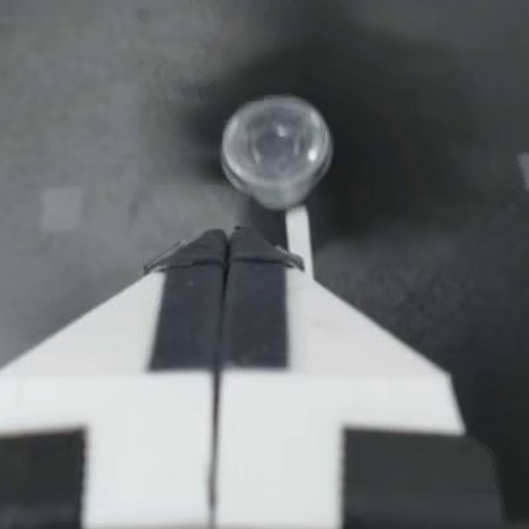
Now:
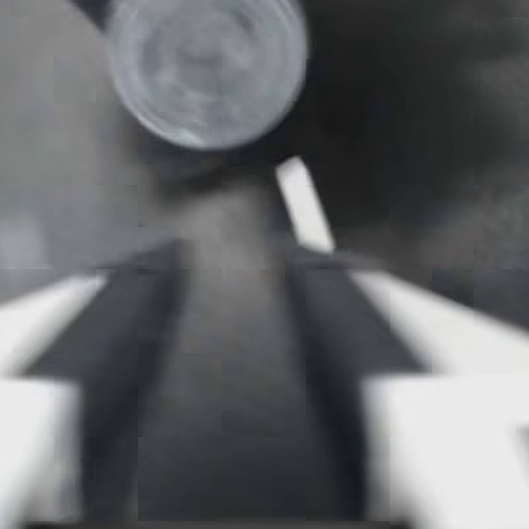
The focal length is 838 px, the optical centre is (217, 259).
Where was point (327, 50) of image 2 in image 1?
[343, 136]
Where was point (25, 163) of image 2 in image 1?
[84, 149]
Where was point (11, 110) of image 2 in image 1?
[83, 106]
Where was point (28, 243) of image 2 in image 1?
[70, 209]
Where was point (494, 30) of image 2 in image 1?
[466, 158]
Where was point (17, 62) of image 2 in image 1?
[98, 72]
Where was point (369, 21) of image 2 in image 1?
[379, 125]
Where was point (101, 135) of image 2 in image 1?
[152, 146]
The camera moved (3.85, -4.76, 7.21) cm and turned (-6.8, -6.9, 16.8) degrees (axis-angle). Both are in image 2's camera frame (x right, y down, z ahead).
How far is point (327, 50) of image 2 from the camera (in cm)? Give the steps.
In image 1: (343, 136)
Lens distortion: small
With the camera's turn undone = (343, 136) rotated by (6.8, 6.9, -16.8) degrees = (394, -19)
Disparity in y = -19 - 50 = -69 px
Pixels from centre = -19 - 259 = -278 px
Depth = (focal length * move down - pixels from centre * move ahead) / disparity = (838 * (-4.76) - (-278) * 7.21) / (-69) = (-3988.88 - (-2004.38)) / (-69) = -1984.5 / (-69) = 28.8 cm
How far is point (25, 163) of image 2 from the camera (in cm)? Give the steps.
In image 1: (84, 149)
Lens distortion: small
With the camera's turn undone = (84, 149) rotated by (6.8, 6.9, -16.8) degrees = (142, 79)
Disparity in x = 142 - 25 = 117 px
Pixels from centre = 142 - 217 = -75 px
Depth = (focal length * move right - pixels from centre * move ahead) / disparity = (838 * 3.85 - (-75) * 7.21) / 117 = (3226.3 - (-540.75)) / 117 = 3767.05 / 117 = 32.2 cm
